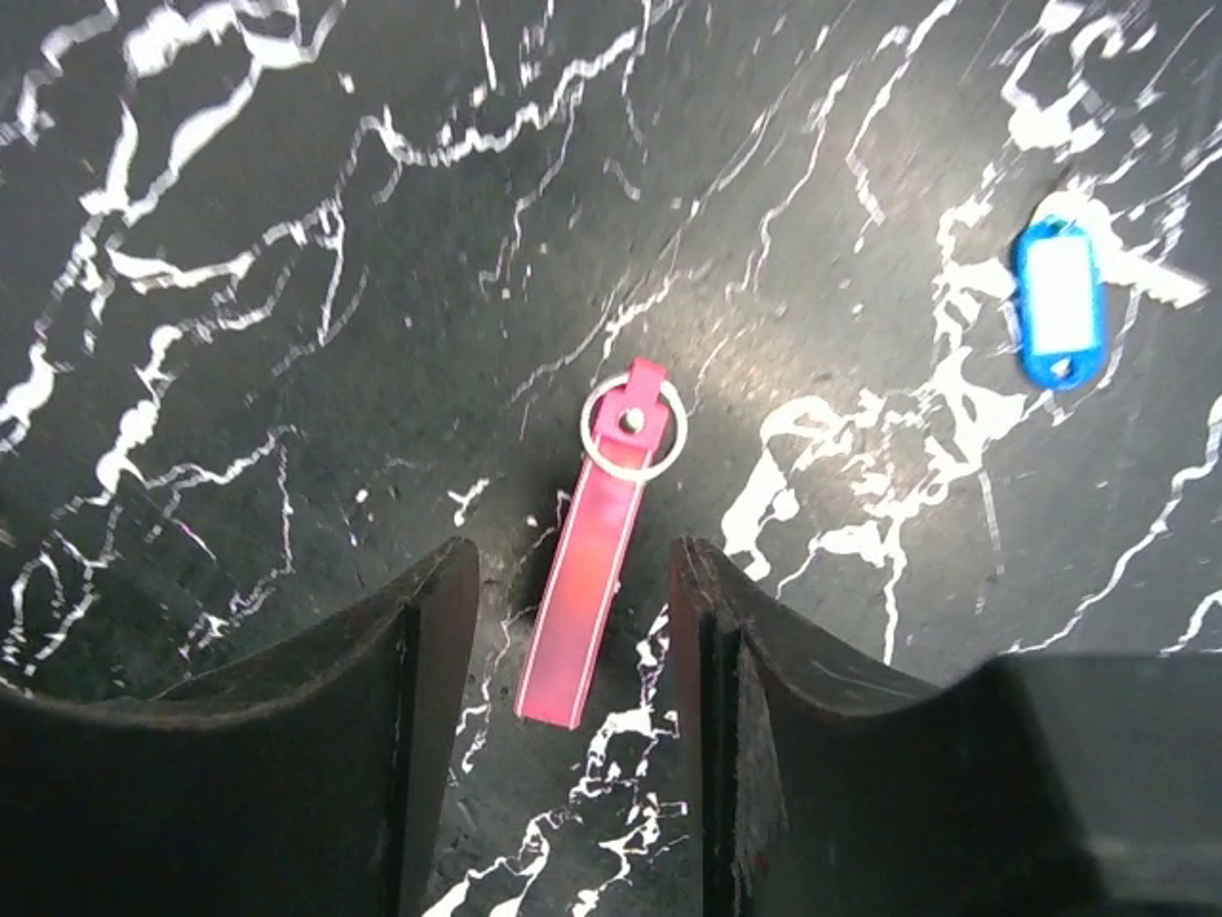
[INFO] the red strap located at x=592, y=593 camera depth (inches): 8.1
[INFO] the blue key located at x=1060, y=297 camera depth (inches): 8.2
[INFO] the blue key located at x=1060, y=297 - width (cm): 2.4
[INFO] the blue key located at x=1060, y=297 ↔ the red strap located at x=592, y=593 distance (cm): 15.4
